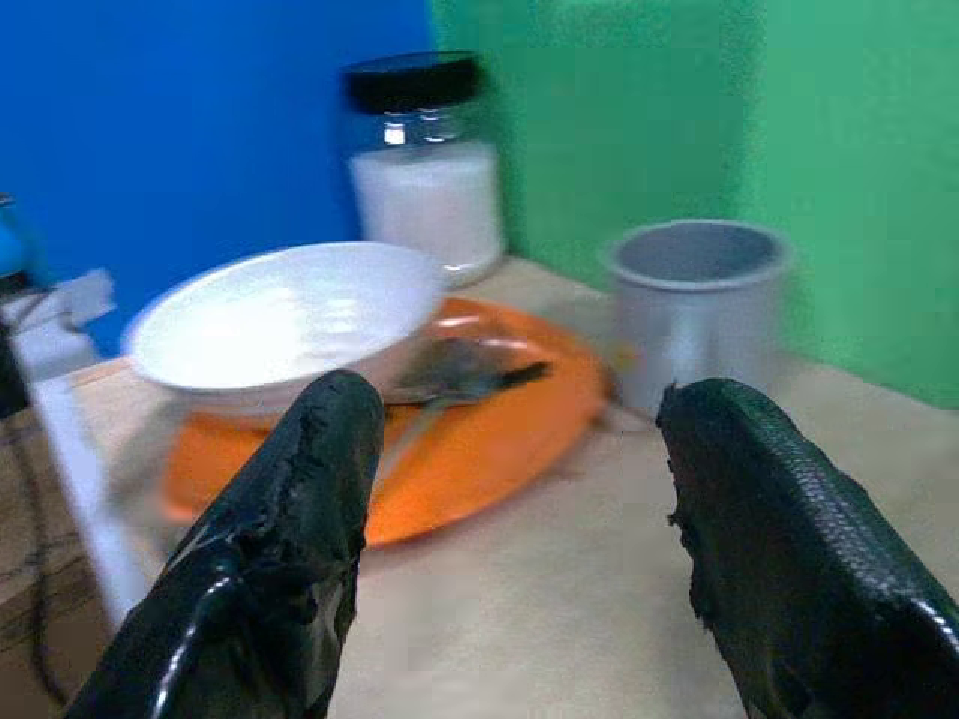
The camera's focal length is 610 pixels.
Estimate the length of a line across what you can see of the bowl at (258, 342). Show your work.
True size: about 15.4 cm
Edges: (144, 378), (443, 285)
Size in the image = sqrt((443 - 144)^2 + (378 - 285)^2) = 313 px
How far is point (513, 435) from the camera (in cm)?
30.5
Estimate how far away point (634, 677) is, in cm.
20.7
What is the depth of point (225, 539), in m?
0.061
